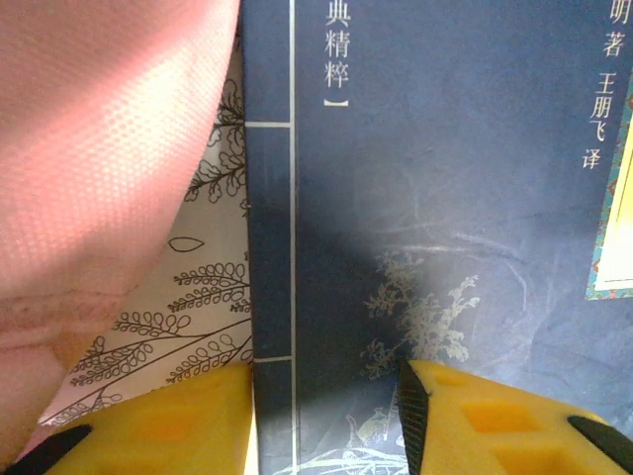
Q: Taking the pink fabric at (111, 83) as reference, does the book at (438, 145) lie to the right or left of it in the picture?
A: right
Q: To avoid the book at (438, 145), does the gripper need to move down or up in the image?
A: down
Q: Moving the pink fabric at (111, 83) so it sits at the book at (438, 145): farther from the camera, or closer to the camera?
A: farther
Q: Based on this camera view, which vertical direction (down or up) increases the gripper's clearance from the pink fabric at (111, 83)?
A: down
